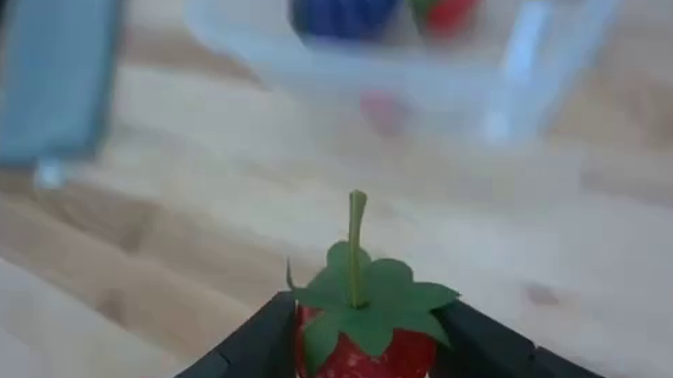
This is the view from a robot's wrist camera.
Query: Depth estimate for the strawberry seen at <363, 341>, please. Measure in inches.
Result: 3.4 in
